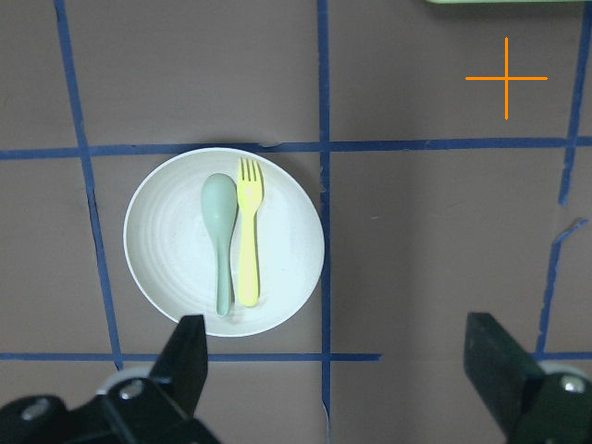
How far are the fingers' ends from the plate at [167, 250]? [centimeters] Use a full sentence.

The straight-line distance between the gripper tips and the plate at [167, 250] is 33.8 cm.

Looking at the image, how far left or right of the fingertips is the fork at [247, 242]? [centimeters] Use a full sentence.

Taken left-right from the claw, the fork at [247, 242] is located 7.5 cm to the left.

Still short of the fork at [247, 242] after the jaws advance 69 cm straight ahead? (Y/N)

N

